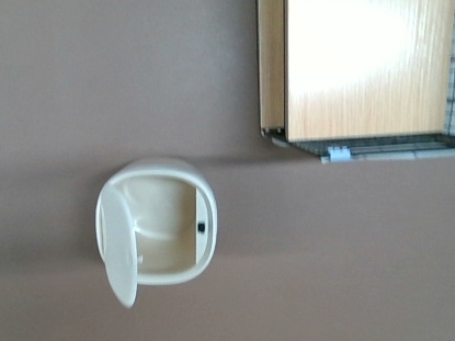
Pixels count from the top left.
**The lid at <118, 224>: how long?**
0.13 metres

